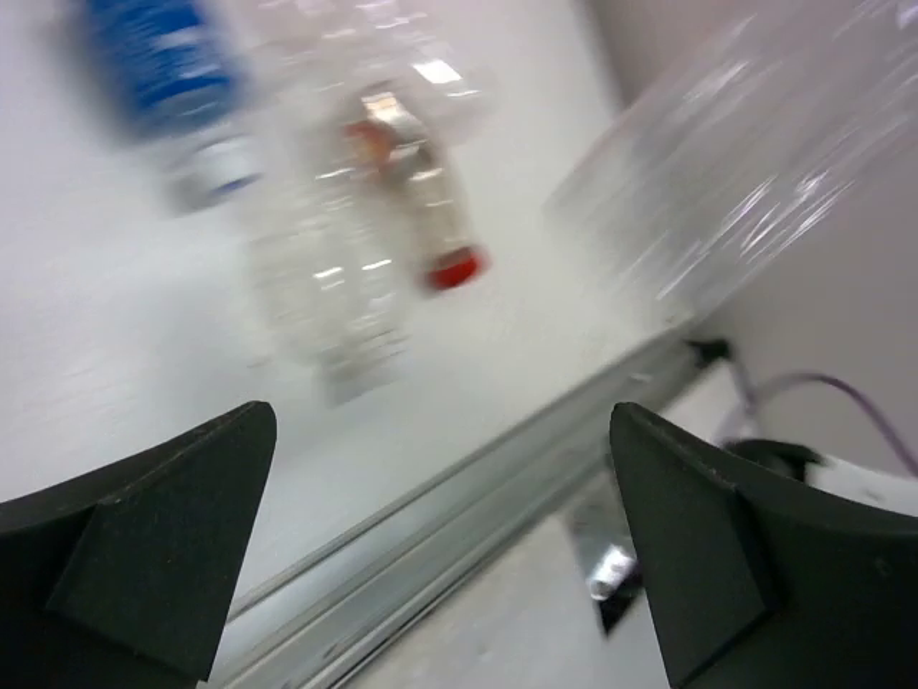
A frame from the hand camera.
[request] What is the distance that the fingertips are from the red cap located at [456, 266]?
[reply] Distance is 0.27m.
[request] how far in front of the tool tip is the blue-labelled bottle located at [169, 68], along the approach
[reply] 0.20m or so.
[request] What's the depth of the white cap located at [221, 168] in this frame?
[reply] I'd estimate 0.33m.
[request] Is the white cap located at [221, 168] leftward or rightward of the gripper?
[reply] Left, as far as I can tell.
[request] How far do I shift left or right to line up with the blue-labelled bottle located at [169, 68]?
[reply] 0.14m left, roughly.
